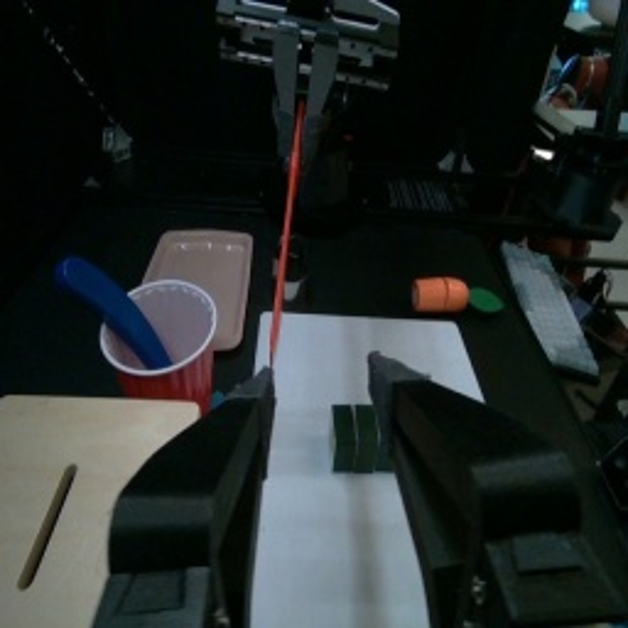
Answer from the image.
Operator: Let me know whether the spot at pixel (337, 214) is farther from the camera than 30 cm.
A) Yes B) No
Robot: A) Yes
Operator: Give the depth of the blue knife at (101, 288) relative to the camera.
A) 140 cm B) 14 cm C) 65 cm D) 30 cm
Robot: D) 30 cm
Operator: Of the spot at pixel (82, 288) and the spot at pixel (101, 533), which sits deeper in the scene?
A) the spot at pixel (82, 288) B) the spot at pixel (101, 533)
Robot: A) the spot at pixel (82, 288)
Operator: I'm trying to tell which is farther from the camera, the spot at pixel (312, 62) or the spot at pixel (585, 423).
A) the spot at pixel (312, 62) B) the spot at pixel (585, 423)
Robot: B) the spot at pixel (585, 423)
Operator: Please compute the straight-line distance between the spot at pixel (109, 300) and the blue knife at (101, 288).
A) 2 cm B) 1 cm
Robot: B) 1 cm
